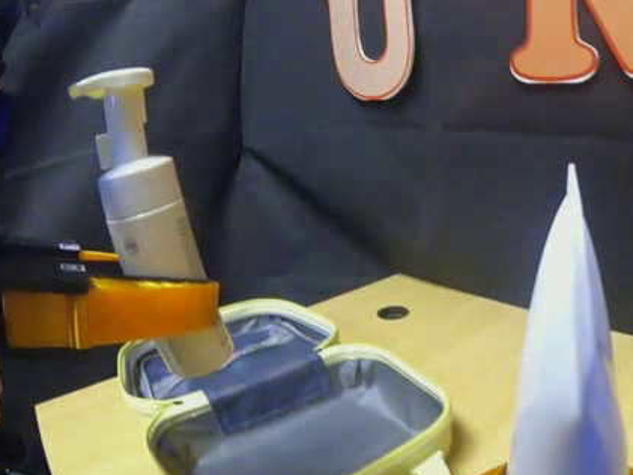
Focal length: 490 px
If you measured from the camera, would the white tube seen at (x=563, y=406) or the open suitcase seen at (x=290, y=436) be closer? white tube
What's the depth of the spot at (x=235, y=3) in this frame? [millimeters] 1056
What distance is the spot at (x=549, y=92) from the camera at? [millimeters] 515
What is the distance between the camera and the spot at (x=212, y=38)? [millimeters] 1054
